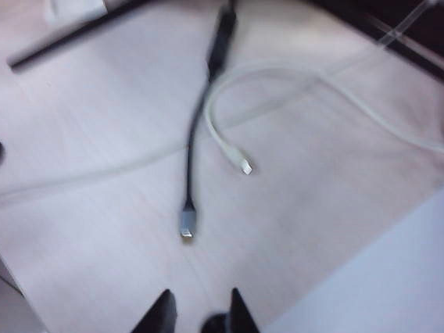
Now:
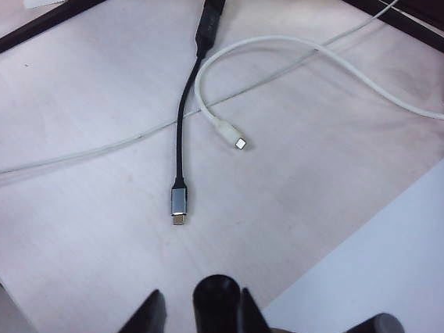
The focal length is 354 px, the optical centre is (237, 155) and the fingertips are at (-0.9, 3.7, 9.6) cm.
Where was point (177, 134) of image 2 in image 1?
[187, 158]
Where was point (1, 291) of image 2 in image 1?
[20, 299]
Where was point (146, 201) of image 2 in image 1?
[156, 219]
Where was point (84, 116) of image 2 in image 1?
[101, 135]
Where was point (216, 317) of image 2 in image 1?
out of view
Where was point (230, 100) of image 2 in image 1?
[239, 125]
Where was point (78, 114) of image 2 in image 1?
[96, 133]
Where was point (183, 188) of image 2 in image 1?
[192, 210]
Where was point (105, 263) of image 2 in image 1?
[116, 276]
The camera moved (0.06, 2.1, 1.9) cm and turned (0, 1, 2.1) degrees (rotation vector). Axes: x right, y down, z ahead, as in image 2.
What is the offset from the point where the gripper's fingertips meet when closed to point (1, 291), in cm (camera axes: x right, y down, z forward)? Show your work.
In image 1: (20, 299)
Lens distortion: small
Without the rotation = (20, 299) rotated by (0, -1, -2.1) degrees = (17, 309)
Shift in y = 309 - 291 = 18 px
Pixels from centre = 309 - 155 = 154 px
Depth = (focal length * move down - pixels from centre * move ahead) / shift = (354 * 2.1 - 154 * 1.9) / 18 = (743.4 - 292.6) / 18 = 450.8 / 18 = 25.0 cm
Right of the camera = (x - centre x) * depth / focal length = (1 - 237) * 25.0 / 354 = -16.7 cm
Down from the camera = (y - centre y) * depth / focal length = (291 - 155) * 25.0 / 354 = 9.6 cm
Offset = (right, down, depth) - fingertips = (-16.7, 9.6, 25.0) - (-0.9, 3.7, 9.6) = (-15.8, 5.9, 15.4) cm
If I closed now, would that point be between the fingertips? no
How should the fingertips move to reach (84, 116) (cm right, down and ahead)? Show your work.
In image 1: (101, 135)
Lens distortion: small
Without the rotation = (101, 135) rotated by (0, -1, -2.1) degrees = (93, 140)
Shift in y = 140 - 116 = 24 px
Pixels from centre = 140 - 155 = -15 px
Depth = (focal length * move down - pixels from centre * move ahead) / shift = (354 * 2.1 - (-15) * 1.9) / 24 = (743.4 - (-28.5)) / 24 = 771.9 / 24 = 32.2 cm
Right of the camera = (x - centre x) * depth / focal length = (84 - 237) * 32.2 / 354 = -13.9 cm
Down from the camera = (y - centre y) * depth / focal length = (116 - 155) * 32.2 / 354 = -3.5 cm
Offset = (right, down, depth) - fingertips = (-13.9, -3.5, 32.2) - (-0.9, 3.7, 9.6) = (-13.0, -7.2, 22.6) cm
If I closed now, would that point be between the fingertips? no
